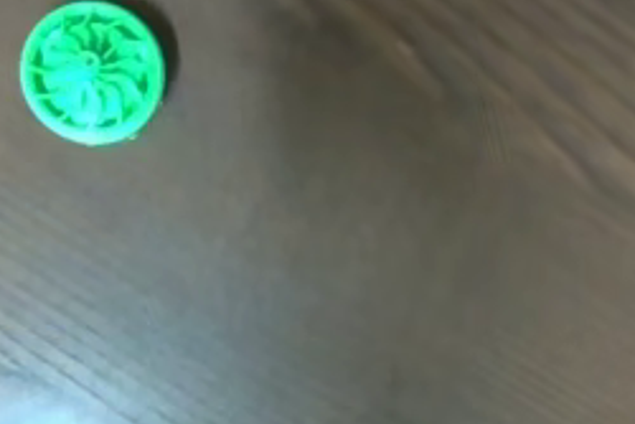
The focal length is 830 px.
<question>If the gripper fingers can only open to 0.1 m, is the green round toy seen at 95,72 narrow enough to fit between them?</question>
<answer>Yes.</answer>
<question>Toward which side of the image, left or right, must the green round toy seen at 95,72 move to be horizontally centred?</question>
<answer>Right.</answer>
